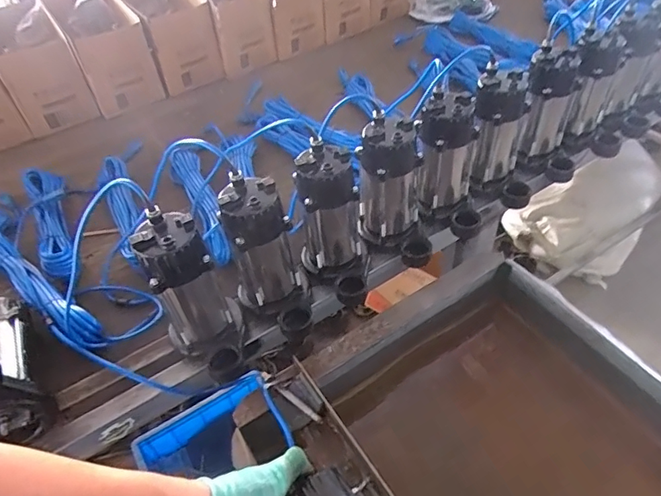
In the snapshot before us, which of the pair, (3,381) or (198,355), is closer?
(3,381)

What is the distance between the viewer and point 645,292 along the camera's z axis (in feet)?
5.430

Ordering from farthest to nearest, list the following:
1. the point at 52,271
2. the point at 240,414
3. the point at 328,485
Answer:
the point at 52,271
the point at 240,414
the point at 328,485

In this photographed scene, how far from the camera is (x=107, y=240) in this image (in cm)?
97.4

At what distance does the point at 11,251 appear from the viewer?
893 millimetres

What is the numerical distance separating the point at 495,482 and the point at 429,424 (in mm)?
126

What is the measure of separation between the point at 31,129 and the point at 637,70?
4.771 ft

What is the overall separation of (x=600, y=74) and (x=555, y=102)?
0.111 meters

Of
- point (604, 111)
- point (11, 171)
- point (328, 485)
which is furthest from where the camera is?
point (11, 171)

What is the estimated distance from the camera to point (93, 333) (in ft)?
2.531

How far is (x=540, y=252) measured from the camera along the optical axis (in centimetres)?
175.4

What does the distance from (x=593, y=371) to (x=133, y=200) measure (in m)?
0.849

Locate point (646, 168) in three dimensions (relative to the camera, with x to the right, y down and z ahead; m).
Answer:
(1.252, -0.315, 1.891)

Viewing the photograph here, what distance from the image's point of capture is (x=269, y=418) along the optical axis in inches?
46.90

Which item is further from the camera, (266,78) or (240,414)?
(266,78)

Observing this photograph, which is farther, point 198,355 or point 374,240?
point 374,240

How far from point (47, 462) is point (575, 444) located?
689 mm

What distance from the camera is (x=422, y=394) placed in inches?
32.96

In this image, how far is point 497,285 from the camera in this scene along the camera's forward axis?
0.871 metres

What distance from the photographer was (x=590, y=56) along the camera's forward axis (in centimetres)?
91.4

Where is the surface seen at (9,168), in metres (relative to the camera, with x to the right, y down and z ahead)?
(-0.816, -0.202, 1.216)

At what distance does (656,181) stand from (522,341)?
4.976ft

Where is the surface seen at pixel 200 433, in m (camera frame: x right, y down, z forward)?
(-0.374, 0.533, 1.379)
